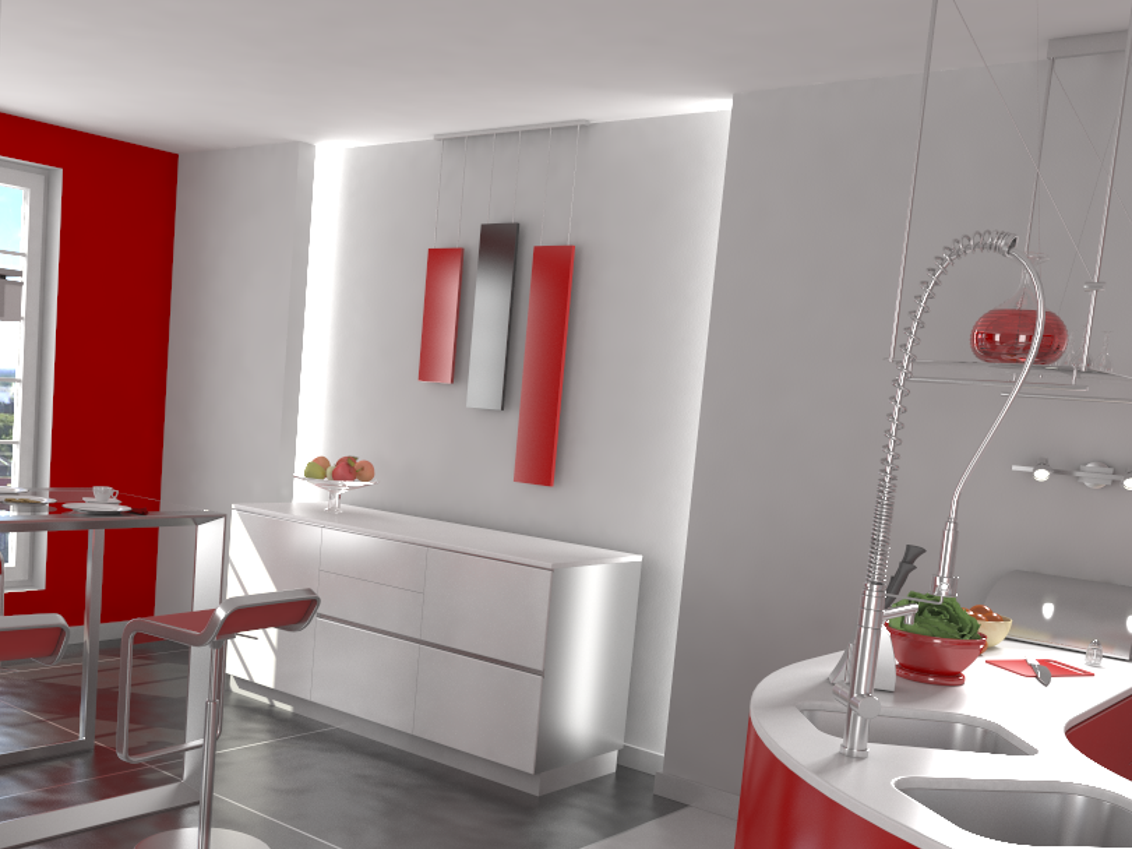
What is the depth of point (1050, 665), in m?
3.169
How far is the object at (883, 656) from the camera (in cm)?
280.2
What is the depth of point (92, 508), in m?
3.941
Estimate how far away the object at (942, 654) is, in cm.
294.2
